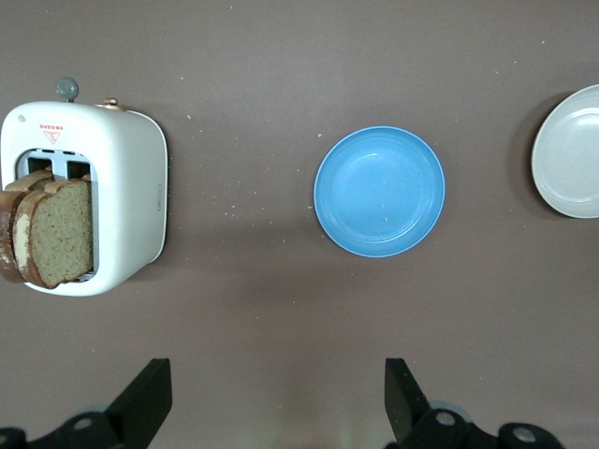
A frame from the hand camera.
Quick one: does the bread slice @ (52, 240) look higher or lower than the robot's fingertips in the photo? Higher.
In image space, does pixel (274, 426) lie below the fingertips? Yes.
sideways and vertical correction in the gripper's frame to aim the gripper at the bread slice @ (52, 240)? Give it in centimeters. 24.4 centimeters left / 3.2 centimeters up.
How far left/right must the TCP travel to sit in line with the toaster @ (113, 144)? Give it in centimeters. 19.8 centimeters left.
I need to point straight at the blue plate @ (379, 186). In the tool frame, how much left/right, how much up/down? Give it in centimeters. 12.8 centimeters right / 9.2 centimeters up.
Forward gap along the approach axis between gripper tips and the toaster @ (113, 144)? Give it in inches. 9.6 inches.
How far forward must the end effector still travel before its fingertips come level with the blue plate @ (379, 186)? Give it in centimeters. 40.7 centimeters.
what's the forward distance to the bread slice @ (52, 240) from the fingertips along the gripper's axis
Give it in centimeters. 20.4 centimeters.
